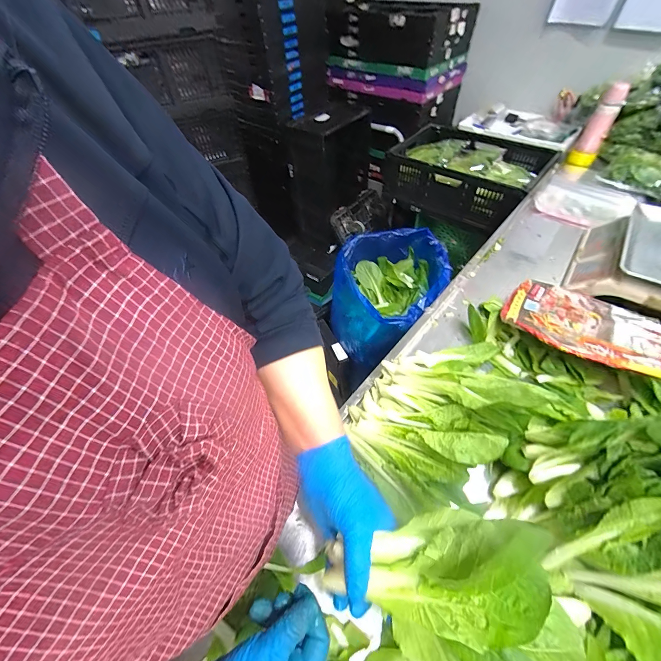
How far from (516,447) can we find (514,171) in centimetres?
120.4

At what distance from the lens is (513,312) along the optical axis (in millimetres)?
719

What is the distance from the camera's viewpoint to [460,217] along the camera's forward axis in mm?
1326

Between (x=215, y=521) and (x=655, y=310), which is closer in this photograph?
(x=215, y=521)

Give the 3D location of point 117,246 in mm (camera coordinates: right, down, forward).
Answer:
(-103, -41, 148)

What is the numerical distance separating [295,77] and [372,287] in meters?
1.282

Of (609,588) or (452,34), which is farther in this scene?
(452,34)

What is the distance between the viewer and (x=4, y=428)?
114mm

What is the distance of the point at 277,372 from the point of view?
33.4 centimetres

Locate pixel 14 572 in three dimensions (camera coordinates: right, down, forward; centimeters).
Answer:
(-14.0, 10.7, 13.5)

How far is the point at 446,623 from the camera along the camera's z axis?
0.239m

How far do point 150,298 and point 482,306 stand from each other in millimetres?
746

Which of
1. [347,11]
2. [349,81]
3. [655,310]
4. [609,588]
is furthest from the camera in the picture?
[349,81]

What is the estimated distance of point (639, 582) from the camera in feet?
1.077

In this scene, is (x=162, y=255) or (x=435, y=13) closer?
(x=162, y=255)

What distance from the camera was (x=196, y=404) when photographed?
188 millimetres

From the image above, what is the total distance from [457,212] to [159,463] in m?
1.446

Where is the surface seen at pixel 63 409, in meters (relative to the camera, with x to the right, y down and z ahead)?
(-0.114, 0.034, 0.132)

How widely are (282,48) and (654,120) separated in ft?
4.952

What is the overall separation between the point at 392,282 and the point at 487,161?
0.765m

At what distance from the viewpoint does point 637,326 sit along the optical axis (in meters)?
0.675

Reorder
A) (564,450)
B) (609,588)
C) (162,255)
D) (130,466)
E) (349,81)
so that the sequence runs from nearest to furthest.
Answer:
(130,466), (162,255), (609,588), (564,450), (349,81)

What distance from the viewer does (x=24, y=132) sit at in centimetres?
9.7
